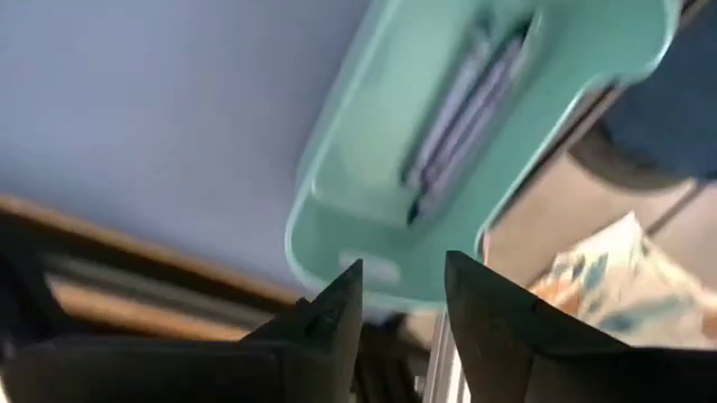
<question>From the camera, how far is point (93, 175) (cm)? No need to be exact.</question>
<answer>approx. 17 cm</answer>
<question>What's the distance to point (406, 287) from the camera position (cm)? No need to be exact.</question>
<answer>approx. 18 cm</answer>
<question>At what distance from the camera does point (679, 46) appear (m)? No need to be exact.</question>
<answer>approx. 0.35 m</answer>
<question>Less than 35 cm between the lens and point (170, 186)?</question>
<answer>yep</answer>
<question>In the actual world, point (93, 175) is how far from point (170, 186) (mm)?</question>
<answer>approx. 33 mm</answer>
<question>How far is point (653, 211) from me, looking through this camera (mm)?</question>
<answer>approx. 1681 mm</answer>
